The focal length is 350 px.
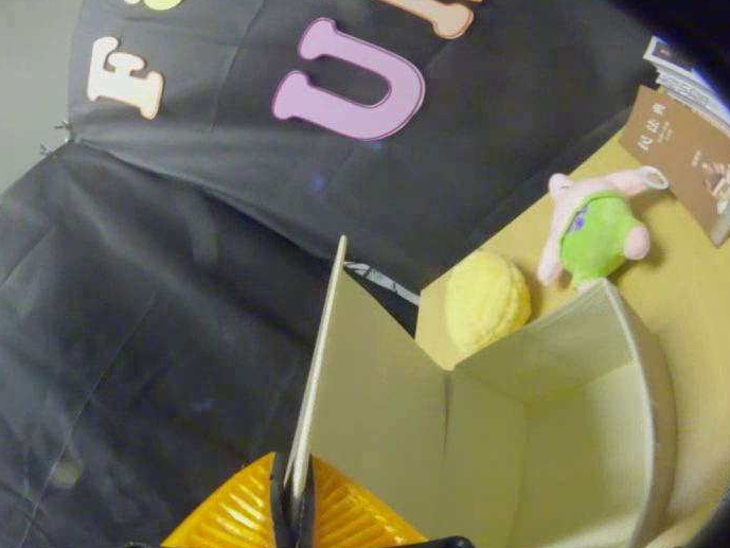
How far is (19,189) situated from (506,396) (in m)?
1.395

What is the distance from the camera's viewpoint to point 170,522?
440 millimetres

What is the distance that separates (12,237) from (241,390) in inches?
32.86

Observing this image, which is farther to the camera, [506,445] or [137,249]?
[137,249]

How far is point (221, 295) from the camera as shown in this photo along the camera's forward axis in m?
0.796

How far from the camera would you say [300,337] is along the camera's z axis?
0.825 metres

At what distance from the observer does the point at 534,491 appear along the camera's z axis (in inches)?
11.55

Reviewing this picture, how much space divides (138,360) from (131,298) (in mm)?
179

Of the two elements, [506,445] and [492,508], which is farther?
[506,445]

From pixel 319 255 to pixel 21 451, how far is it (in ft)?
3.280

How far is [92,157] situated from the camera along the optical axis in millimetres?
860

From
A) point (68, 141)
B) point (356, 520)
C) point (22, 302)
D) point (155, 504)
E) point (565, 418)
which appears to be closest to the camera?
point (356, 520)

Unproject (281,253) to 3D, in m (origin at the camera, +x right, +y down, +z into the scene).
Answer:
(-0.229, -0.067, 0.946)

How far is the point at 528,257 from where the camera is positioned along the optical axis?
2.081 ft

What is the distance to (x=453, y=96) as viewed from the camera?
2.124 feet

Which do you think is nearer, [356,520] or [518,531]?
[356,520]

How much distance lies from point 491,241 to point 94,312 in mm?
946

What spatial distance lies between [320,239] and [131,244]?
0.539 meters

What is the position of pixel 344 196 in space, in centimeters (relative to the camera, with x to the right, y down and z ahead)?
(-4.7, -23.8, 91.2)

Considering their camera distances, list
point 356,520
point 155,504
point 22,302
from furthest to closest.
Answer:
1. point 22,302
2. point 155,504
3. point 356,520

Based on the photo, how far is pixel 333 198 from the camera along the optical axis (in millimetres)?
923

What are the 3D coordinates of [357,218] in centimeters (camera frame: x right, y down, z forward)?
(-1.6, -17.4, 95.1)

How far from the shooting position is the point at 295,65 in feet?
2.154
